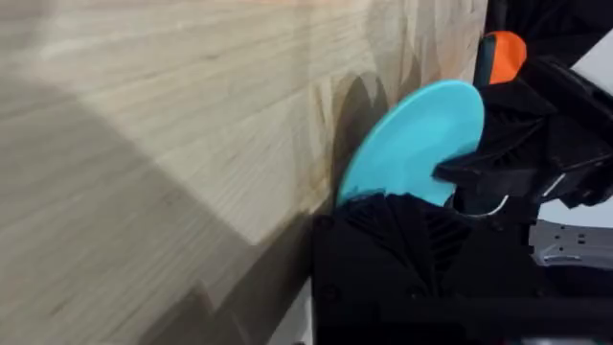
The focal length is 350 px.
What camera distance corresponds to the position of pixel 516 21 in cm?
106.6

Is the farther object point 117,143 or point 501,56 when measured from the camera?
point 501,56

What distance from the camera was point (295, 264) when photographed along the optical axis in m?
0.157

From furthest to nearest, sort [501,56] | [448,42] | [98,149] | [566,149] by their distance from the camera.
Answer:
[501,56] → [448,42] → [566,149] → [98,149]

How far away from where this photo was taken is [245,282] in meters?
0.125

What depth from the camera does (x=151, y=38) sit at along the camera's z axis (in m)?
0.078

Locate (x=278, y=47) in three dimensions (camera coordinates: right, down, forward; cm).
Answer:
(-0.9, -4.5, 12.1)

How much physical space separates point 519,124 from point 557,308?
0.171 metres

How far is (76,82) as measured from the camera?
0.066 m

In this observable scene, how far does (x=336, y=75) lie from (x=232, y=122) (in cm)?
7.7

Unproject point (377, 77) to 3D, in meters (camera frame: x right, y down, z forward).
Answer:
(0.047, -0.062, 0.220)

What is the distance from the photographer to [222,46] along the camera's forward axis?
0.098m

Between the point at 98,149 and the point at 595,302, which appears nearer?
the point at 98,149

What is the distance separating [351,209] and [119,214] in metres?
0.117

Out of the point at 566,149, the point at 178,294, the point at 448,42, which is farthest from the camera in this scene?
the point at 448,42

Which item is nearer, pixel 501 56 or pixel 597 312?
pixel 597 312

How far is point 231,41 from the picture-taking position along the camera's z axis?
10.1cm

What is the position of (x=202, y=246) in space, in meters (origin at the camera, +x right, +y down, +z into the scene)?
(-0.030, 0.021, 0.103)

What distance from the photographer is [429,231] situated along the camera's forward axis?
15.5 centimetres

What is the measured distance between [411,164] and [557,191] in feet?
0.356

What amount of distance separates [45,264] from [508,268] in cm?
14.2

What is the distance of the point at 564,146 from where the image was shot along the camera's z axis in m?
0.225

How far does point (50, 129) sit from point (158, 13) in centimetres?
3.5
